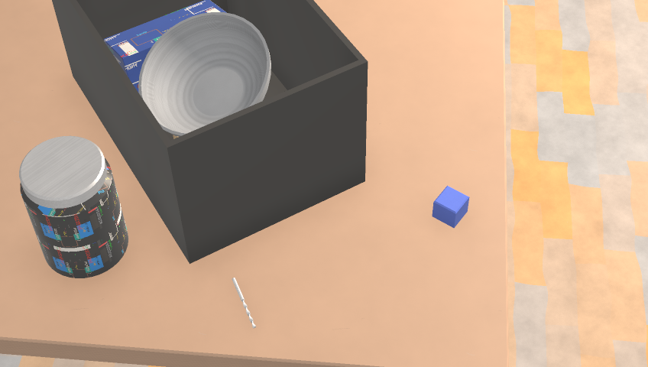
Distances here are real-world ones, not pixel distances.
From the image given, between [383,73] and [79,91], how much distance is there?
339 millimetres

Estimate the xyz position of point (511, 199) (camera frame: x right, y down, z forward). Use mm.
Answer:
(373, 31, 2129)

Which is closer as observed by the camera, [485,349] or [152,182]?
[485,349]

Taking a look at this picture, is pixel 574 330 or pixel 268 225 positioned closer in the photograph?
pixel 268 225

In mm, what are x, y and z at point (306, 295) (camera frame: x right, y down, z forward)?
(-17, 106, 1011)

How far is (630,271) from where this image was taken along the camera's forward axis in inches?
79.33

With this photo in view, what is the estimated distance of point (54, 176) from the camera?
949 mm

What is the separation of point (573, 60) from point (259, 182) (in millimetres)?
1527

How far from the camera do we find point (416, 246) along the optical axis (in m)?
1.045

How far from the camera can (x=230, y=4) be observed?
1.232 m

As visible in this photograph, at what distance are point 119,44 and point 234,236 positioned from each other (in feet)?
0.798

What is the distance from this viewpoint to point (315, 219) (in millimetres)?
1068

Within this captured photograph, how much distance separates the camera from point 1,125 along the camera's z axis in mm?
1157

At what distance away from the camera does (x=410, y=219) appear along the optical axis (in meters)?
1.066

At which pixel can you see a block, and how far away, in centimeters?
(450,206), 104.3 centimeters

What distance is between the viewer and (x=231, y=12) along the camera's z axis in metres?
1.243

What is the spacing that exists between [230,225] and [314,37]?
0.201 meters

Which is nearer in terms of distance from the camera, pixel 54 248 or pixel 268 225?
pixel 54 248
